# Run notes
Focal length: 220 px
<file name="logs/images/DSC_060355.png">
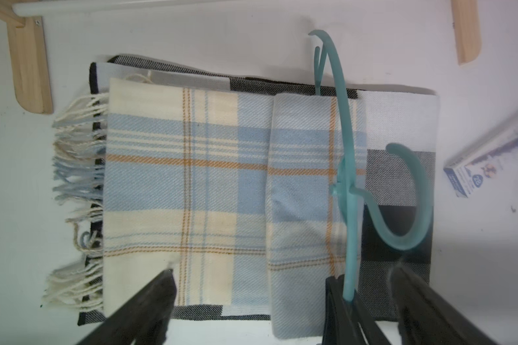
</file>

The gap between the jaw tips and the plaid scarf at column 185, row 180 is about 208 mm.
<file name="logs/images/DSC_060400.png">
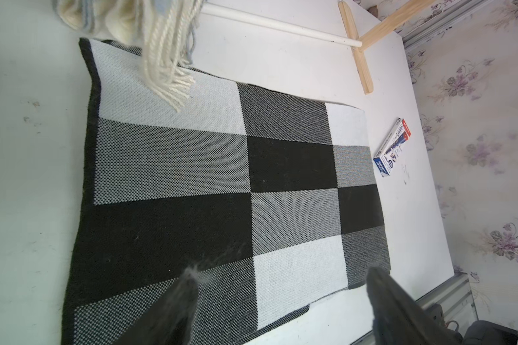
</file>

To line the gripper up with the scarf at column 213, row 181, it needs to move 85 mm left.
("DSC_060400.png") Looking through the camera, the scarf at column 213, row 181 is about 260 mm away.
